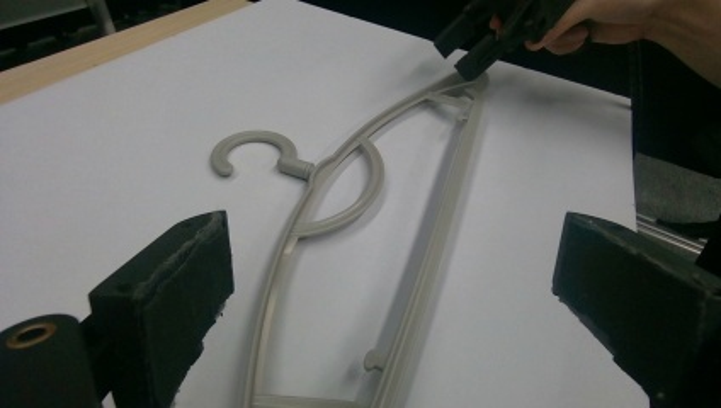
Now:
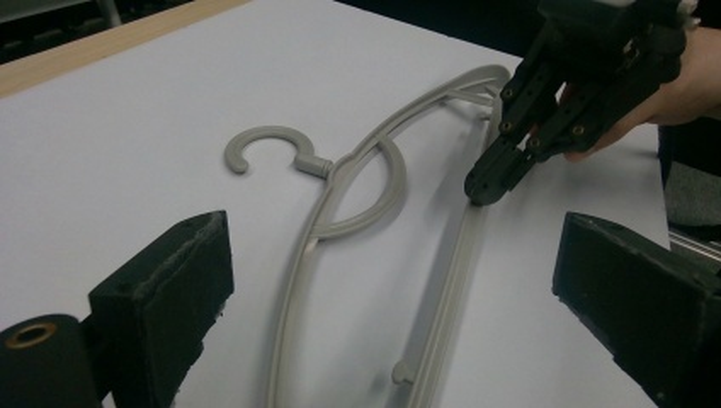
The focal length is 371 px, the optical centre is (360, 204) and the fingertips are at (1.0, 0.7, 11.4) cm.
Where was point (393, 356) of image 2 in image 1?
[367, 346]
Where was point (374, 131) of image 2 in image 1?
[356, 134]
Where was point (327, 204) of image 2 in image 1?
[307, 205]
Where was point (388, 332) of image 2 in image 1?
[363, 324]
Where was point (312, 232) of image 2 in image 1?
[292, 231]
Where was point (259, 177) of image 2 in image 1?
[243, 180]
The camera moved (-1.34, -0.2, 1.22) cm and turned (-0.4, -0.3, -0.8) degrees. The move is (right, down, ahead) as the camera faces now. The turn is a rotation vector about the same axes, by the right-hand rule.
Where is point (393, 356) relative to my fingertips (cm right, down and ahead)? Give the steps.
In image 1: (367, 346)
Lens distortion: small
With the camera's turn undone = (367, 346) rotated by (0.4, 0.3, 0.8) degrees = (367, 343)
Parallax in x = 367 − 393 = -26 px
Pixels from centre = 367 − 360 = 7 px
Depth = (focal length × move right − pixels from centre × move ahead) / parallax = (371 × (-1.34) − 7 × 1.22) / (-26) = (-497.14 − 8.54) / (-26) = -505.68 / (-26) = 19.4 cm
Right of the camera = (x − centre x) × depth / focal length = (393 − 360) × 19.4 / 371 = 1.7 cm
Down from the camera = (y − centre y) × depth / focal length = (356 − 204) × 19.4 / 371 = 7.9 cm
From the fingertips = (right, down, depth) − fingertips = (1.7, 7.9, 19.4) − (1.0, 0.7, 11.4) = (0.7, 7.2, 8.0) cm
Would the fingertips close on that exact spot? no
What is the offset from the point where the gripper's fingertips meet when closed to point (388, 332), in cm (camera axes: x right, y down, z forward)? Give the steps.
In image 1: (363, 324)
Lens distortion: small
With the camera's turn undone = (363, 324) rotated by (0.4, 0.3, 0.8) degrees = (363, 321)
Parallax in x = 363 − 388 = -25 px
Pixels from centre = 363 − 360 = 3 px
Depth = (focal length × move right − pixels from centre × move ahead) / parallax = (371 × (-1.34) − 3 × 1.22) / (-25) = (-497.14 − 3.66) / (-25) = -500.8 / (-25) = 20.0 cm
Right of the camera = (x − centre x) × depth / focal length = (388 − 360) × 20.0 / 371 = 1.5 cm
Down from the camera = (y − centre y) × depth / focal length = (332 − 204) × 20.0 / 371 = 6.9 cm
From the fingertips = (right, down, depth) − fingertips = (1.5, 6.9, 20.0) − (1.0, 0.7, 11.4) = (0.5, 6.2, 8.6) cm
Would the fingertips close on that exact spot? no
